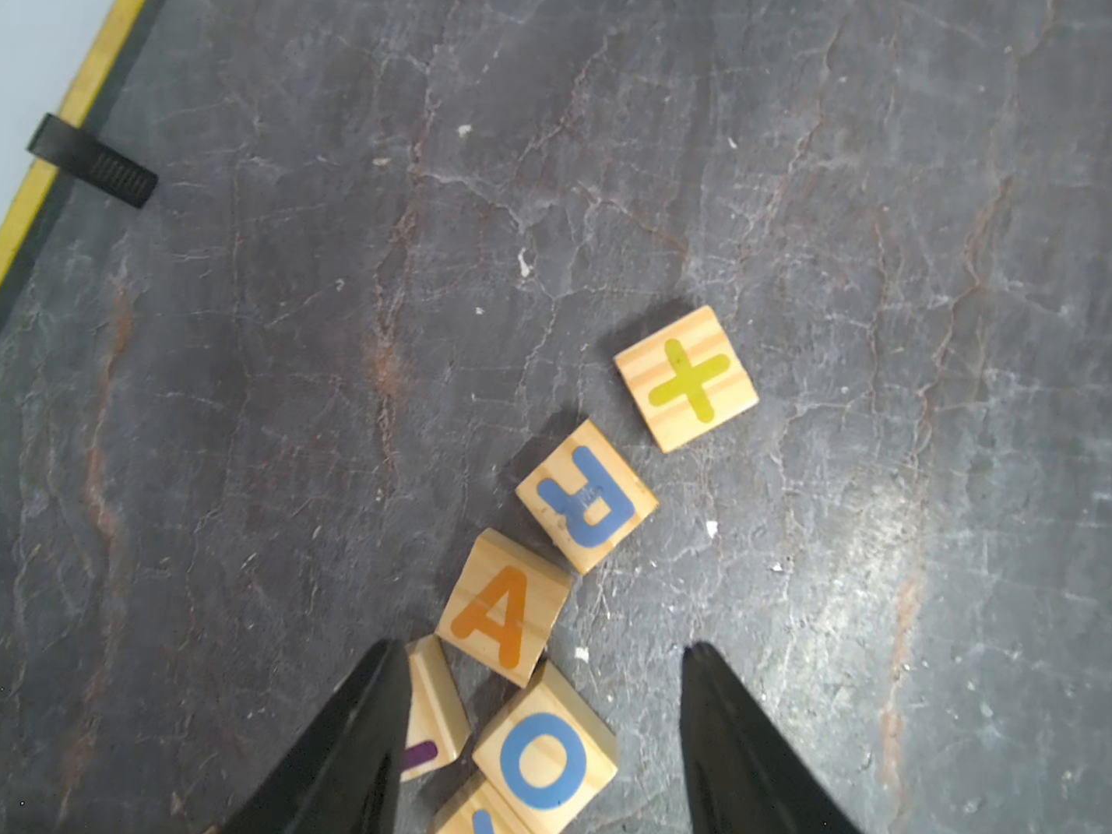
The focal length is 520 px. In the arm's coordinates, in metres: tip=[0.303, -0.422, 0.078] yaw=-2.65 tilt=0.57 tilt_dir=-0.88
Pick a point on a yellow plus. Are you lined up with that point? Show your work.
Yellow plus: at (686, 383)
Going straight down, the gripper lands at: (562, 589)
Error right in the picture ≈ 0.035 m
Error up in the picture ≈ 0.054 m
Picture right, in the arm's axes = (cos(yaw), sin(yaw)) = (cos(-2.65), sin(-2.65)) = (-0.882, -0.472)
Picture up, in the arm's axes = (-sin(yaw), cos(yaw)) = (0.472, -0.882)
Move = error right · picture right + error up · picture up = 0.035 · (-0.882, -0.472) + 0.054 · (0.472, -0.882) = (-0.005, -0.064) m
Target = tip + move = (0.303, -0.422) + (-0.005, -0.064) = (0.298, -0.486) m
Distance to move = √((-0.005)² + (-0.064)²) = 0.064 m
Lined up (within 0.02 m)? 0.064 ≥ 0.02, so no
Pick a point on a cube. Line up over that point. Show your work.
Cube: at (546, 747)
Going straight down, the gripper lands at: (562, 589)
Error right in the picture ≈ -0.005 m
Error up in the picture ≈ -0.039 m
Picture right, in the arm's axes = (cos(yaw), sin(yaw)) = (cos(-2.65), sin(-2.65)) = (-0.882, -0.472)
Picture up, in the arm's axes = (-sin(yaw), cos(yaw)) = (0.472, -0.882)
Move = error right · picture right + error up · picture up = -0.005 · (-0.882, -0.472) + (-0.039) · (0.472, -0.882) = (-0.014, 0.037) m
Target = tip + move = (0.303, -0.422) + (-0.014, 0.037) = (0.289, -0.385) m
Distance to move = √((-0.014)² + 0.037²) = 0.040 m
Lined up before moving (within 0.02 m)? 0.040 ≥ 0.02, so no
